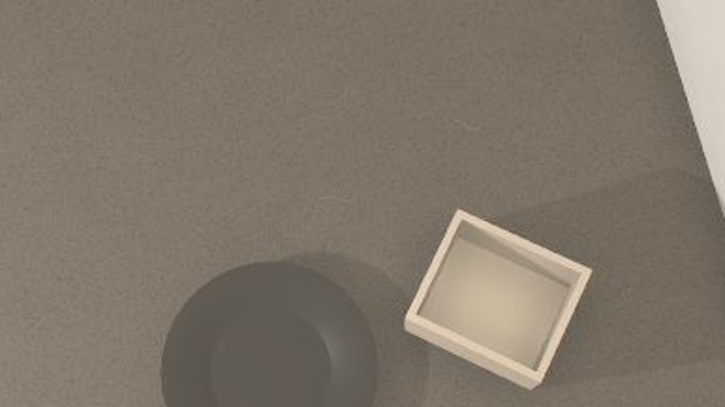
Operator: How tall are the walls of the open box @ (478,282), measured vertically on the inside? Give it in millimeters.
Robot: 67
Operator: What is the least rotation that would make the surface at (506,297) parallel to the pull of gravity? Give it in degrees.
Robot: 90
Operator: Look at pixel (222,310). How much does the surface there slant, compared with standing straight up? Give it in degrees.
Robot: 69
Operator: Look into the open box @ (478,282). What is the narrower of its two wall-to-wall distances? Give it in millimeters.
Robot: 86
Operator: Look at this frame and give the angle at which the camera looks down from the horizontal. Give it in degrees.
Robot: 76
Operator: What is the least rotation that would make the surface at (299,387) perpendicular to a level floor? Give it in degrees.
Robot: 90
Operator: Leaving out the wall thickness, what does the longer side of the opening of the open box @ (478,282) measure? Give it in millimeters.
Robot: 104
